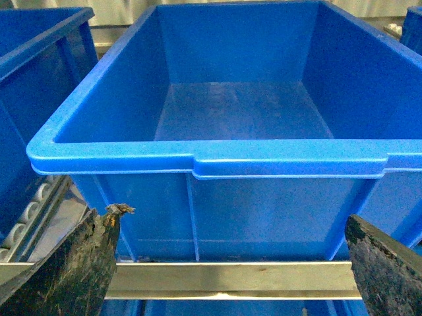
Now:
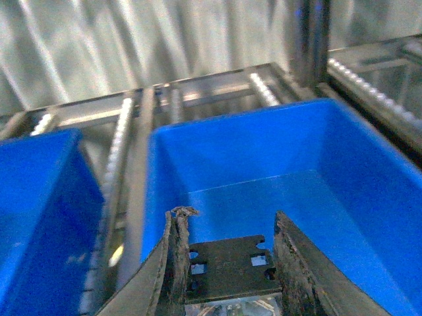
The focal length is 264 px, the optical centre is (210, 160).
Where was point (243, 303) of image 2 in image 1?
out of view
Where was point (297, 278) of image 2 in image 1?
on the gripper
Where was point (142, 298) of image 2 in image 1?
on the gripper
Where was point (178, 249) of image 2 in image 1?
on the gripper
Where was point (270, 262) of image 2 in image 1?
on the gripper
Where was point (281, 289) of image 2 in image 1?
on the gripper
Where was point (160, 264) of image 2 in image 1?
on the gripper
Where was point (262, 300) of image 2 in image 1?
out of view
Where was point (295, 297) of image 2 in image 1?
on the gripper
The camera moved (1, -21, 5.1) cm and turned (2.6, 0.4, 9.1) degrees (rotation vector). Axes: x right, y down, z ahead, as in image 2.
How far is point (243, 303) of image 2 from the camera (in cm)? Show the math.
Same point in image 1: out of view, so can't triangulate
Depth by eye ≈ 8.5 cm
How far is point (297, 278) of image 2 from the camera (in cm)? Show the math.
Same point in image 1: it moves with the camera, so can't triangulate
Depth by eye ≈ 7.4 cm
